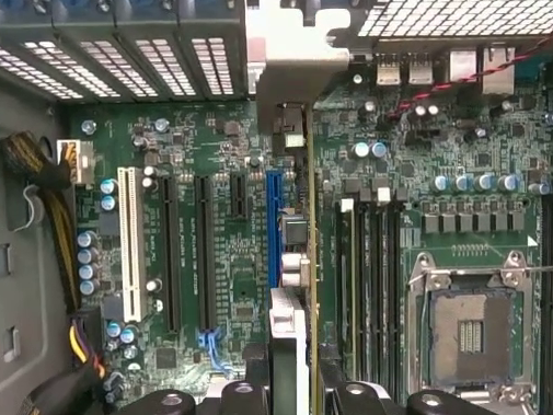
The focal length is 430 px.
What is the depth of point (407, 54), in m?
0.23
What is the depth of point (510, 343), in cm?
25.8
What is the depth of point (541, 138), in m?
0.25
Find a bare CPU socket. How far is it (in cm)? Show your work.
Pixel: (471, 334)
Endpoints: (471, 290), (471, 384)
Size in the image = 384 - 290 = 94 px
Real size ≈ 5.7 cm
Distance = focal length × real size / size in the image = 430 × 5.7 / 94 = 26.1 cm
